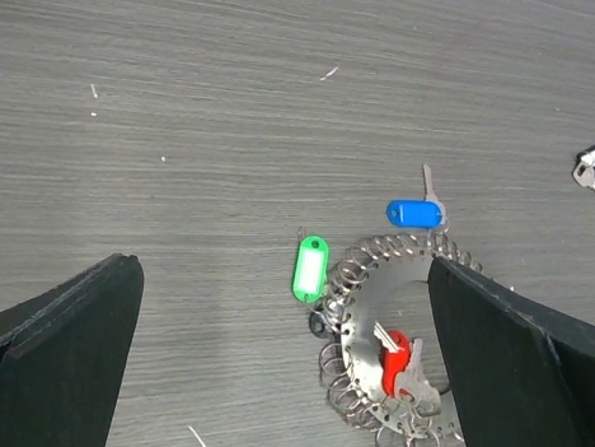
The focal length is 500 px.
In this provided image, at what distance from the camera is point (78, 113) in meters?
0.333

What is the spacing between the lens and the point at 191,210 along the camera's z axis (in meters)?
0.345

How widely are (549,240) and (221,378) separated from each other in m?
0.319

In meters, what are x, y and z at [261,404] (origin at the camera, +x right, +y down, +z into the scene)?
(-0.024, 0.118, 0.331)

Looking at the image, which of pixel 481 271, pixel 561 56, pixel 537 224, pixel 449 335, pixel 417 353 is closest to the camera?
pixel 449 335

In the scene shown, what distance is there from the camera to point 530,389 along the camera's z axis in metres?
0.089

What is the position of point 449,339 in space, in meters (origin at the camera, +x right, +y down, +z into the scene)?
(0.040, 0.030, 0.132)

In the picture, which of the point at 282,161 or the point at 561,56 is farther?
the point at 561,56

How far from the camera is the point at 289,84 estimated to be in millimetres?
397

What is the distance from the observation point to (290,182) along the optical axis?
1.237 ft

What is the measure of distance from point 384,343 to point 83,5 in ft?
1.075

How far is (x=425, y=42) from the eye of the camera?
18.10 inches

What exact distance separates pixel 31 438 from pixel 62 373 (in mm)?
14

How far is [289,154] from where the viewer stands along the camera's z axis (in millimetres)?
382

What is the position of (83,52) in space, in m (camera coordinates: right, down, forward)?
(-0.151, -0.120, 0.344)

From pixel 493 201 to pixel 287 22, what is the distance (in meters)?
0.237

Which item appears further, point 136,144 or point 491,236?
point 491,236

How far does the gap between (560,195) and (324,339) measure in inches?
11.01

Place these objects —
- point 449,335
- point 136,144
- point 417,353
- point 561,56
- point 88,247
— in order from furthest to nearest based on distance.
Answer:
1. point 561,56
2. point 417,353
3. point 136,144
4. point 88,247
5. point 449,335

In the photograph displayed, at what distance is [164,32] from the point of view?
37.0 cm

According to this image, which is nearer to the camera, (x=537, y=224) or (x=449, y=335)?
(x=449, y=335)

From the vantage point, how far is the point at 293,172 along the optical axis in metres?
0.380

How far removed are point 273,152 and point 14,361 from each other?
12.10 inches
